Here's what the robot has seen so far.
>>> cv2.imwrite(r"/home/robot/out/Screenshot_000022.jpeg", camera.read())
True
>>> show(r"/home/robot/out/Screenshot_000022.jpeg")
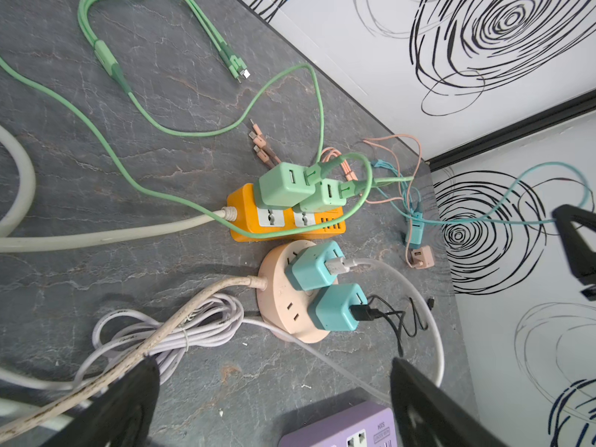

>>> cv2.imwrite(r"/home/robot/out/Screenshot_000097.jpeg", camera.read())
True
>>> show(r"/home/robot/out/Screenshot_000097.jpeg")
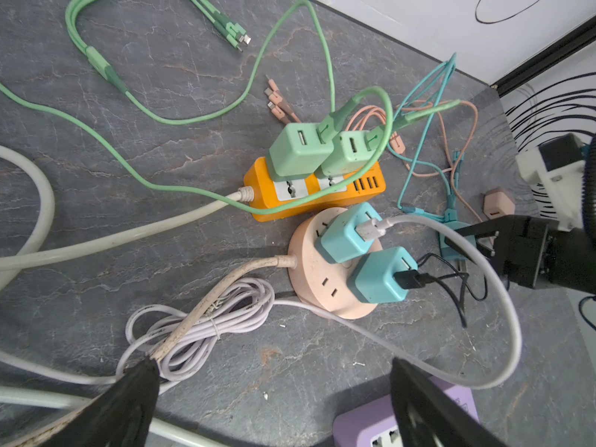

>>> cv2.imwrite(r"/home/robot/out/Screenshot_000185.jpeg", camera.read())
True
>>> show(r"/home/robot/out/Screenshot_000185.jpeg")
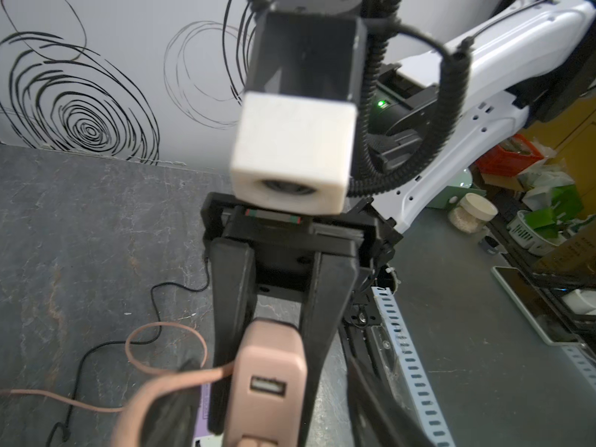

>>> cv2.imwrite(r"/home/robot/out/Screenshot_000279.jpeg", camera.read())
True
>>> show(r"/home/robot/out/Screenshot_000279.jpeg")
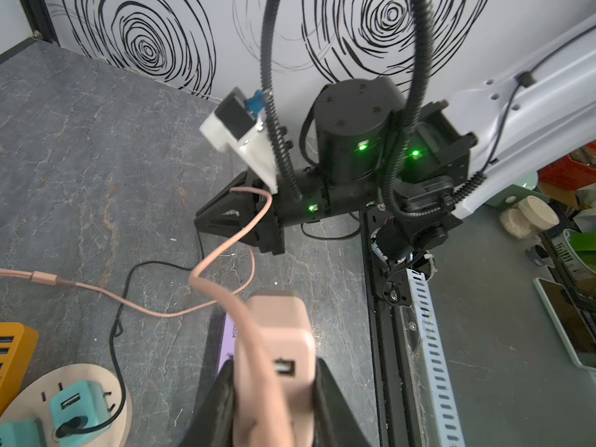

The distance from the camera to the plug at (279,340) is 7.6 cm.
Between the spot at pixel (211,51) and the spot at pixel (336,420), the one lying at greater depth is the spot at pixel (211,51).
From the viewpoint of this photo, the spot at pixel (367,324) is 39.9 cm away.
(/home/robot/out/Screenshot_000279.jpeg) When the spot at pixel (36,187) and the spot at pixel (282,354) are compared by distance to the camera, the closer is the spot at pixel (282,354).
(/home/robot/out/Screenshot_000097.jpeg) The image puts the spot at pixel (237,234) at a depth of 22.5 cm.
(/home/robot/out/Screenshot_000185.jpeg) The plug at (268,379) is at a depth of 8.6 cm.
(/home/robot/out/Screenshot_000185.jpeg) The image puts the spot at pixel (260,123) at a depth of 6.1 cm.
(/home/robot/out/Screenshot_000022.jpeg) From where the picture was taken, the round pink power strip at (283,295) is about 24.1 cm away.
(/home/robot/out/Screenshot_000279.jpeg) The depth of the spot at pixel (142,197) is 36.7 cm.
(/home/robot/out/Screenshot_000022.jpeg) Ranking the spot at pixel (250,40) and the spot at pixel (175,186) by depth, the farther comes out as the spot at pixel (250,40).
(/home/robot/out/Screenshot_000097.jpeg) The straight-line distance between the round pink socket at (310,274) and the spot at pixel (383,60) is 38.0 cm.
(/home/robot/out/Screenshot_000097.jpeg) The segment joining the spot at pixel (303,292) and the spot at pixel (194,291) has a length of 9.4 cm.
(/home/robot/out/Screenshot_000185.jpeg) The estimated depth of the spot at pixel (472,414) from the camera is 38.9 cm.
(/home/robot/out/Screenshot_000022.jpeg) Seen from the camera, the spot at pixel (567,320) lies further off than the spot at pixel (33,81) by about 40.6 cm.
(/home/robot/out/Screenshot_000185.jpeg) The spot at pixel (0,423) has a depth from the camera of 22.6 cm.
